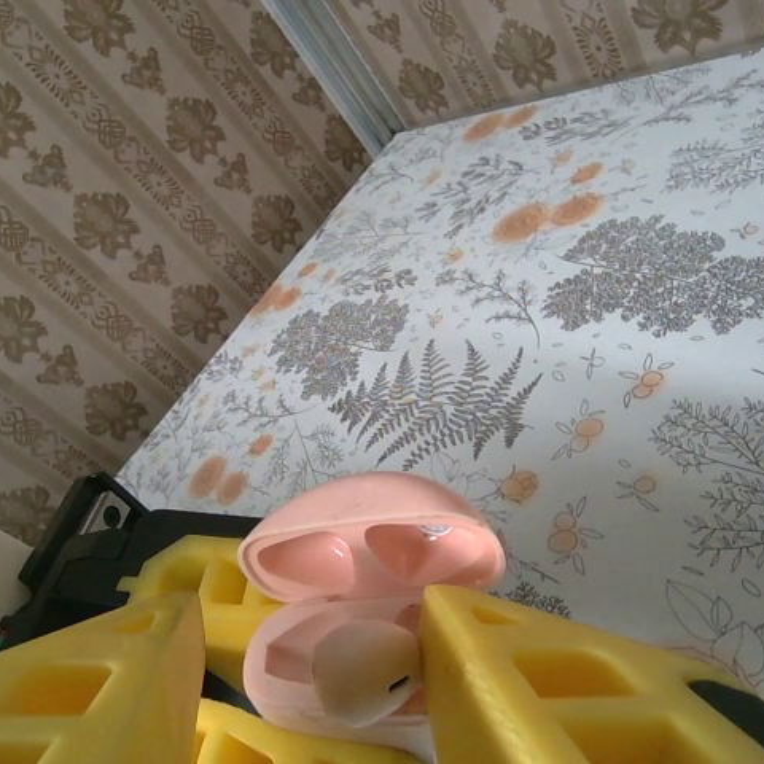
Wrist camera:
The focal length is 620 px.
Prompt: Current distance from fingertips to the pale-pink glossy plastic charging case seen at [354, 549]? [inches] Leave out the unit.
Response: 0.6

